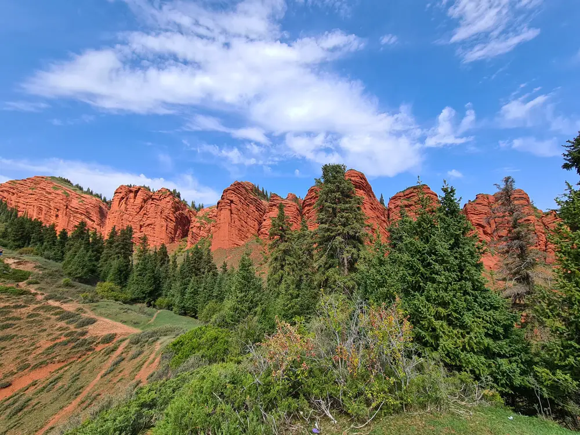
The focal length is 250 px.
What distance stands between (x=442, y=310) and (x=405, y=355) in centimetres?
225

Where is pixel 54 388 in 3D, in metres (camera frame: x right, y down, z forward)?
(-17.06, 12.39, 17.91)

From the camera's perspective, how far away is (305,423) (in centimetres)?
693

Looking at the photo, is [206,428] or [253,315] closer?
[206,428]

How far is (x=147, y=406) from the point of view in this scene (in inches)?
344

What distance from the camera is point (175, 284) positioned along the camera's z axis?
4694 cm

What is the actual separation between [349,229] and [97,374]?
72.0 feet

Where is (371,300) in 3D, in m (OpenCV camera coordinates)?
(3.50, 3.57, 10.59)

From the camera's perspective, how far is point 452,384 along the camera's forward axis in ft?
25.8

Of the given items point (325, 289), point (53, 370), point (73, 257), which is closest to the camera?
point (325, 289)

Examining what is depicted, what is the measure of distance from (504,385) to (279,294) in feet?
49.1

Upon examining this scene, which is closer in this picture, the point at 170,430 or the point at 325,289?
the point at 170,430

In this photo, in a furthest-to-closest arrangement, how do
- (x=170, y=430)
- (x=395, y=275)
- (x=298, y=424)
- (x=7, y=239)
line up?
(x=7, y=239), (x=395, y=275), (x=298, y=424), (x=170, y=430)

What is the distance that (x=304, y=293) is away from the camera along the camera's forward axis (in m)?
19.3

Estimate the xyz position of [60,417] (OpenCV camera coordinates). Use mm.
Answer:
(-13294, 11614, 14305)

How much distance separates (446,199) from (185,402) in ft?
41.0

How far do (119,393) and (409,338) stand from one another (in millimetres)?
15945

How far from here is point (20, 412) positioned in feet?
51.1

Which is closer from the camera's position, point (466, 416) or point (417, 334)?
point (466, 416)

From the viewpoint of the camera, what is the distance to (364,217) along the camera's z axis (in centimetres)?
1755

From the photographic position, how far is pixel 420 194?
1175cm

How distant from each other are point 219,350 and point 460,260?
14.0 m

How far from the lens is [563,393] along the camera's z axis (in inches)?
284
